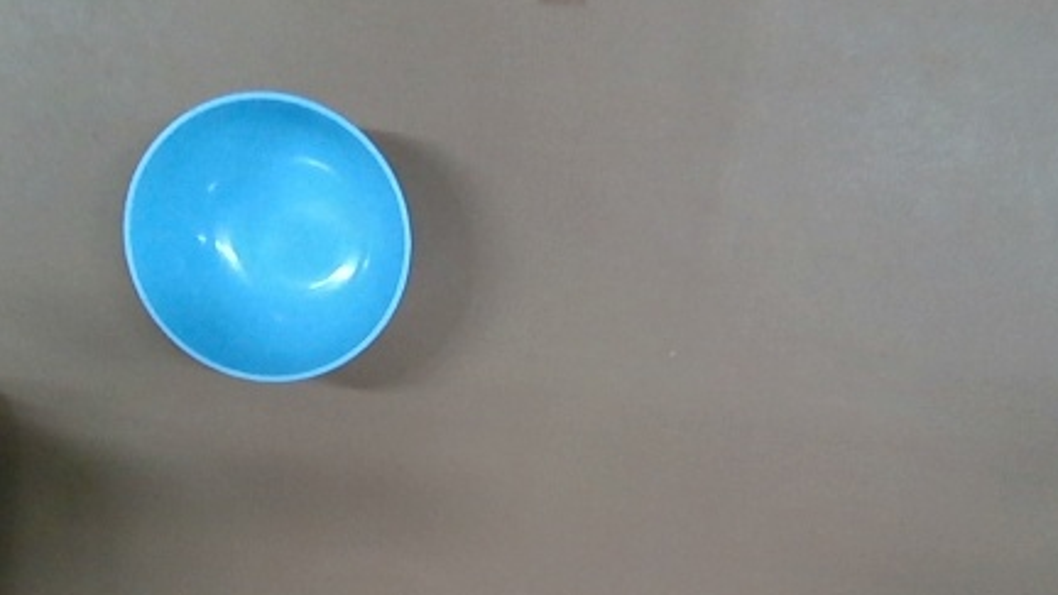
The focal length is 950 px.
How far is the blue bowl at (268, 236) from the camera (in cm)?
44.2
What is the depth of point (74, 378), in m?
0.512
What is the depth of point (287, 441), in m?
0.519
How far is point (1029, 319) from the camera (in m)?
0.507
